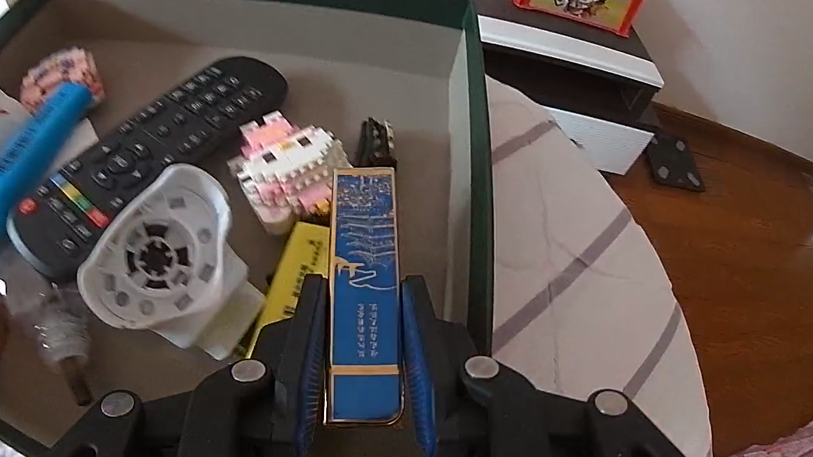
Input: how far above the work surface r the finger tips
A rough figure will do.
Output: 34 mm
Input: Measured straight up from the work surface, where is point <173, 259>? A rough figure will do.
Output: 35 mm
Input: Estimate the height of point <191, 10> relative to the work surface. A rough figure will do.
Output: 26 mm
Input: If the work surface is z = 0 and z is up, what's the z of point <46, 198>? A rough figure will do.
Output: 35 mm
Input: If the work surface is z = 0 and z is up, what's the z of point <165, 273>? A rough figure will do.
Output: 35 mm
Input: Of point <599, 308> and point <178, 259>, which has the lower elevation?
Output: point <599, 308>
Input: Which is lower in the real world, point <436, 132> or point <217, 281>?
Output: point <436, 132>
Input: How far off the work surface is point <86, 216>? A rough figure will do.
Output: 33 mm
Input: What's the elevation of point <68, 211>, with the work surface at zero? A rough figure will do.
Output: 34 mm
